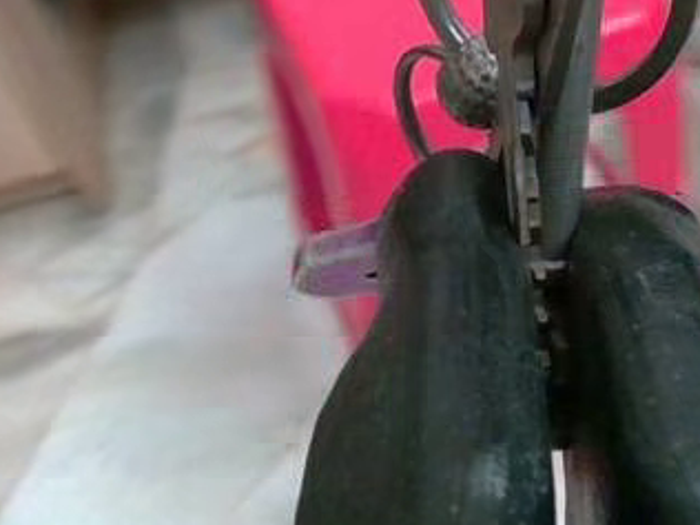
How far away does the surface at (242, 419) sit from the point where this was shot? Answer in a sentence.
I'd say 964 millimeters.
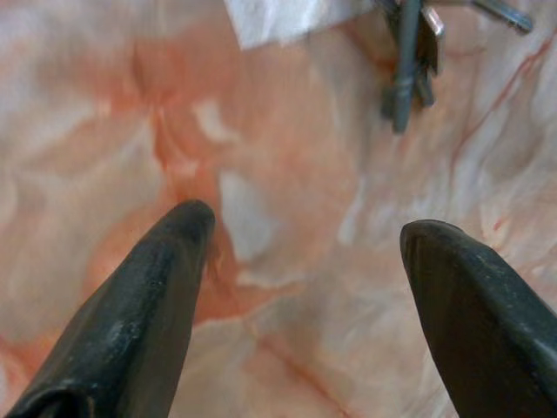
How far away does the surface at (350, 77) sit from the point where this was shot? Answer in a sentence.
I'd say 121 millimeters.
